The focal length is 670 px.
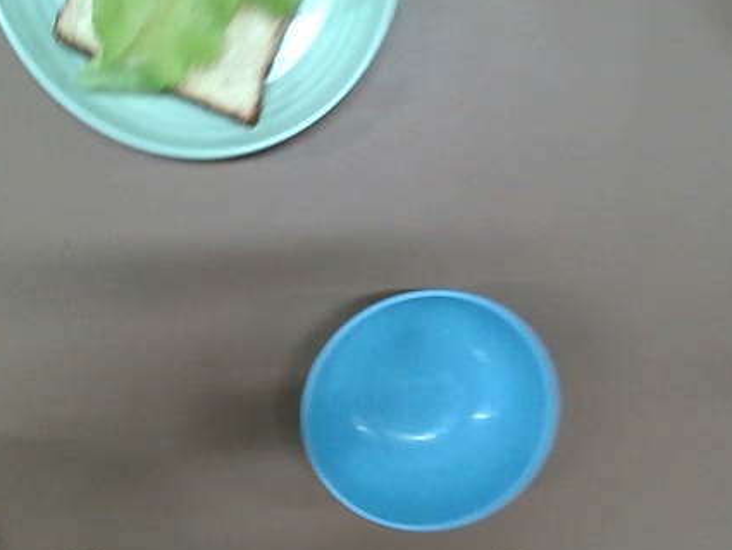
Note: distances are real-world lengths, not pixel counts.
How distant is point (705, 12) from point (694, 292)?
0.512ft

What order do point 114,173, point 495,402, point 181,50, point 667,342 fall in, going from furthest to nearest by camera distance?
point 667,342, point 495,402, point 114,173, point 181,50

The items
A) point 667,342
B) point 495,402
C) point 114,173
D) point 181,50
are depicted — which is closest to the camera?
point 181,50

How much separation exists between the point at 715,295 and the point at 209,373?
306 millimetres

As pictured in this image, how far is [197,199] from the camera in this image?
0.367 metres

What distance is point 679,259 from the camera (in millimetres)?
401

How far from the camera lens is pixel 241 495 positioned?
0.399 m

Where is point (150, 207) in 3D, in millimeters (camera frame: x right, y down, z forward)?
(-119, -37, 366)

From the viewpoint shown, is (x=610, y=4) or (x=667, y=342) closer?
(x=610, y=4)

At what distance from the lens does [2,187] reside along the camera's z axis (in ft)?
1.167

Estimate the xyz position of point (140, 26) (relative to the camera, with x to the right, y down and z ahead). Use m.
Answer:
(-0.107, -0.117, 0.318)

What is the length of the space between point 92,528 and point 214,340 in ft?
0.468

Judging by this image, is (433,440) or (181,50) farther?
(433,440)

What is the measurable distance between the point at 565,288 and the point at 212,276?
20.6 centimetres

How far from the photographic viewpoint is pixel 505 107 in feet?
1.235

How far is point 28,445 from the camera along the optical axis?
38.1 centimetres

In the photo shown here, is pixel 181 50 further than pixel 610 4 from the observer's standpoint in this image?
No

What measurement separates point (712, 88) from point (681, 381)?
173mm

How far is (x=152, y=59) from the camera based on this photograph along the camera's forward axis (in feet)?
1.071

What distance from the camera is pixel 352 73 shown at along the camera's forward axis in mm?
341

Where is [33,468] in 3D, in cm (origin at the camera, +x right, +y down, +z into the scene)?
(-19.9, 11.5, 38.3)

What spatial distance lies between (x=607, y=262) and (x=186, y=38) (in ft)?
0.858

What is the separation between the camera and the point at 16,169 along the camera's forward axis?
35.5 cm
